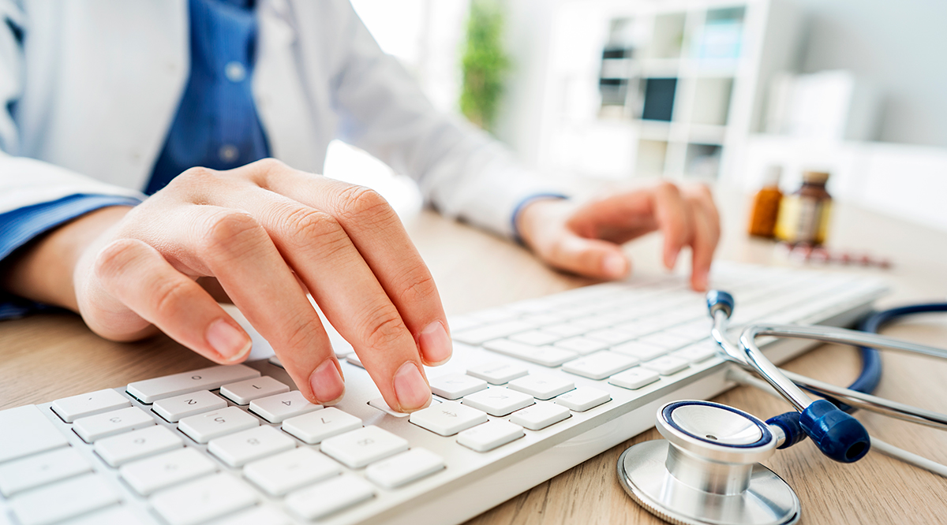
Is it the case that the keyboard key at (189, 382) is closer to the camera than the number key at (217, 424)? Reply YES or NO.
NO.
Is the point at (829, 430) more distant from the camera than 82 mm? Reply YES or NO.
YES.
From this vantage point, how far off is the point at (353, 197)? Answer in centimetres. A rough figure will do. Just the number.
18
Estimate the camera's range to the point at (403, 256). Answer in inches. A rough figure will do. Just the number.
7
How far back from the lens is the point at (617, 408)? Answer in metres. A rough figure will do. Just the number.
0.16
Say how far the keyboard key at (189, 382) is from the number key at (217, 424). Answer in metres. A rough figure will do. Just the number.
0.03
